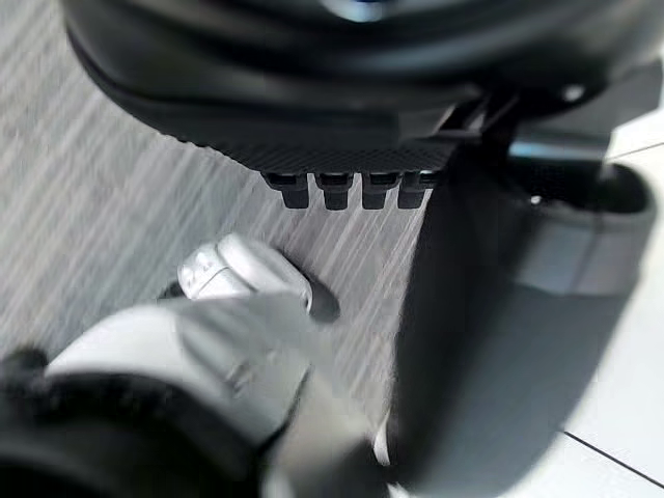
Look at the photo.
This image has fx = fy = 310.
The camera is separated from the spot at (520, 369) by 5.4 cm.
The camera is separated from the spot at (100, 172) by 51.2 cm.
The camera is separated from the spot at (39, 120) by 48.2 cm.
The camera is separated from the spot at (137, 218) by 53.0 cm.
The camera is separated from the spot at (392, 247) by 66.3 cm.
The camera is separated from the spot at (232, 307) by 17.1 cm.
